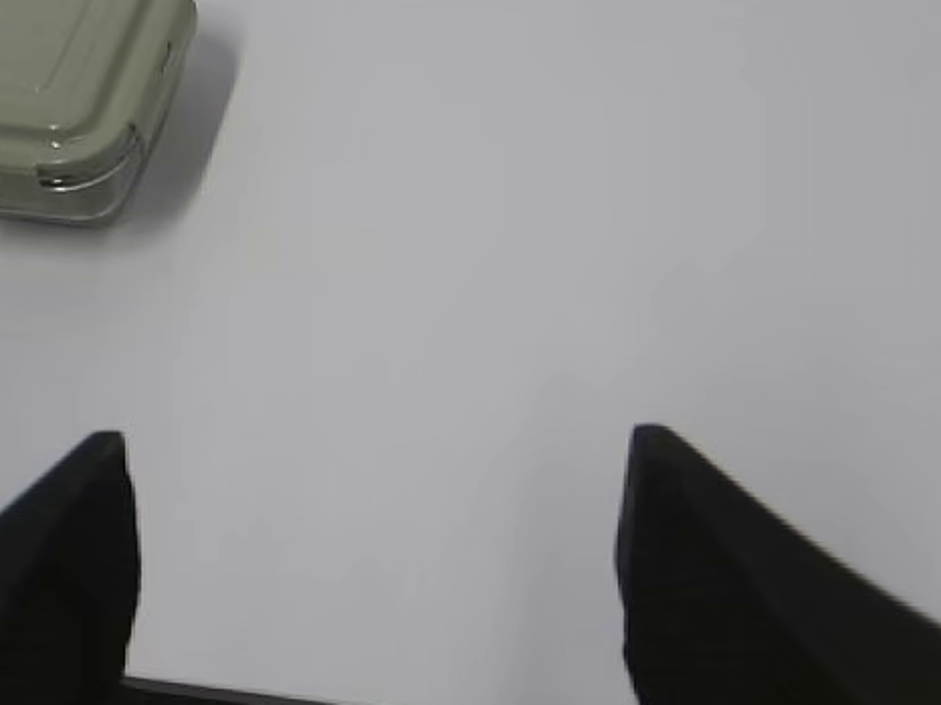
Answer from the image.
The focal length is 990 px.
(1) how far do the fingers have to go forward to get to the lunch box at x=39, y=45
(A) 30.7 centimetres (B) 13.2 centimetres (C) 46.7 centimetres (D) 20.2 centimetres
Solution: (A) 30.7 centimetres
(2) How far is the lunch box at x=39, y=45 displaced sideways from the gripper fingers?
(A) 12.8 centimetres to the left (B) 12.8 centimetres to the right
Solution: (A) 12.8 centimetres to the left
